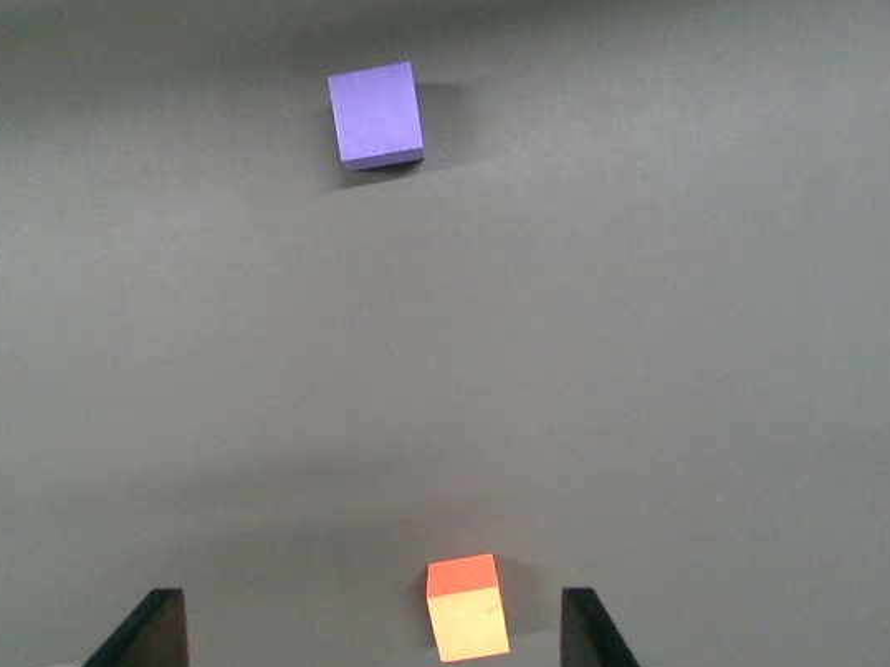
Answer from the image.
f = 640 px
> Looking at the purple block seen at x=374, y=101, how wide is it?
~6.2 centimeters.
